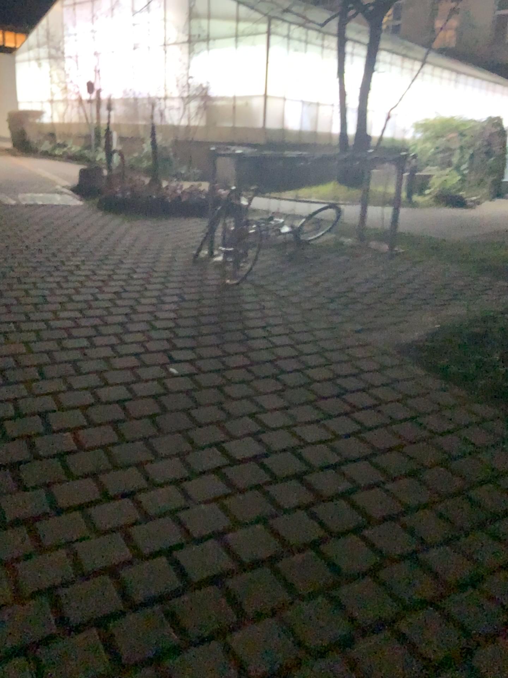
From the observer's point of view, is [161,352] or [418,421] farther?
[161,352]

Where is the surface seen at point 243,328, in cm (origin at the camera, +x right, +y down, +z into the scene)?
(-7, -2, 434)

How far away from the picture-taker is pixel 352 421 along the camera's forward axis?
305 cm

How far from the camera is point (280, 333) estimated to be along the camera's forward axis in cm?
428

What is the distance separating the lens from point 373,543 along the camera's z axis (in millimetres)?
2133

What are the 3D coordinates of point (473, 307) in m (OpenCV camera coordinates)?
(1.86, -0.20, 4.77)

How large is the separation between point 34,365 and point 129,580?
1862 millimetres

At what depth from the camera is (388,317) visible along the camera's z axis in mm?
4660

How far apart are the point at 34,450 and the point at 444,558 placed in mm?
1782

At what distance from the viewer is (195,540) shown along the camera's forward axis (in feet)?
6.80

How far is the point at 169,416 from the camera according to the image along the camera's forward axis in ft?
9.82

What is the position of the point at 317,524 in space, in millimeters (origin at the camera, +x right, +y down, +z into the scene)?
(252, 752, 2209)

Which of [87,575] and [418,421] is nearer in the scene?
[87,575]

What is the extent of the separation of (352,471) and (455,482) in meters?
0.46

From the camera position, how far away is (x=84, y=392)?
3.13 metres

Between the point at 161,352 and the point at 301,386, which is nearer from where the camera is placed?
the point at 301,386

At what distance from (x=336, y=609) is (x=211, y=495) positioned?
2.37ft

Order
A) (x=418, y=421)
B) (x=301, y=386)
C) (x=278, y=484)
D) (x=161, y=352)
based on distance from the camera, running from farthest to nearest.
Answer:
(x=161, y=352) > (x=301, y=386) > (x=418, y=421) > (x=278, y=484)

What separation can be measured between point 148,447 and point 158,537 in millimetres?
657

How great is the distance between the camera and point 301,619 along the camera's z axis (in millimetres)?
1762

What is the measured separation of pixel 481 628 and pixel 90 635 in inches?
47.4

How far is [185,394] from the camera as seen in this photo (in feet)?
10.6

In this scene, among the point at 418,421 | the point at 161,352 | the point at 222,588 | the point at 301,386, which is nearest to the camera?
the point at 222,588
